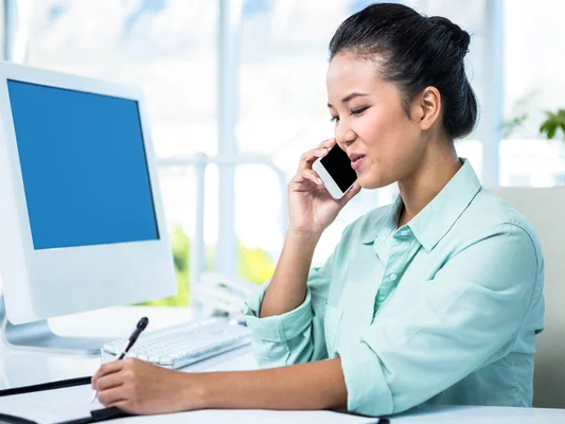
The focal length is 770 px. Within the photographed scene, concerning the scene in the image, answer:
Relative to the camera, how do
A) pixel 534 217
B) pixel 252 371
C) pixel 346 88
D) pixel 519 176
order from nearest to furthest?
pixel 252 371 < pixel 346 88 < pixel 534 217 < pixel 519 176

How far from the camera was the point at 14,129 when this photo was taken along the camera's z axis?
1.23 m

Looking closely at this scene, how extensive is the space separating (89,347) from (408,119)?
2.34 feet

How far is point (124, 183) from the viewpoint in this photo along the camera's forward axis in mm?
1512

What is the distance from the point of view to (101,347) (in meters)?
1.39

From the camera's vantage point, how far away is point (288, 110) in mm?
4262

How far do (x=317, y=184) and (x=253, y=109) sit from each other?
298 cm

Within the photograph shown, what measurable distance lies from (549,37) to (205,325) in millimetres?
3005

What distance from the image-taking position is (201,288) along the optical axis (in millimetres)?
1793

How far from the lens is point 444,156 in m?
1.17

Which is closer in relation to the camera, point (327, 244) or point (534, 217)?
point (534, 217)

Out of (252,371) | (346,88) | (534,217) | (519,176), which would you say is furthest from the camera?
(519,176)

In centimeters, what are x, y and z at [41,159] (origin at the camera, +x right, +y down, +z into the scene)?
(-41, -9, 129)

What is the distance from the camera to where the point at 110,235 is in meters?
1.44

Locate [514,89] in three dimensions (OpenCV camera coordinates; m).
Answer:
(1.18, -0.62, 3.91)

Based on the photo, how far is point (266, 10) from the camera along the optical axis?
4.25m

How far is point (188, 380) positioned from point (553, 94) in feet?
11.1

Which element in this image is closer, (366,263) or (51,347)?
(366,263)

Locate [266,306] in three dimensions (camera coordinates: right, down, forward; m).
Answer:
(-0.03, 0.16, 1.27)

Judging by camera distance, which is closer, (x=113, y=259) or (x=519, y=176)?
(x=113, y=259)

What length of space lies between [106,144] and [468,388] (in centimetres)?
81

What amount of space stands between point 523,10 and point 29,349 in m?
3.26

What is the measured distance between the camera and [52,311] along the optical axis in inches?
49.2
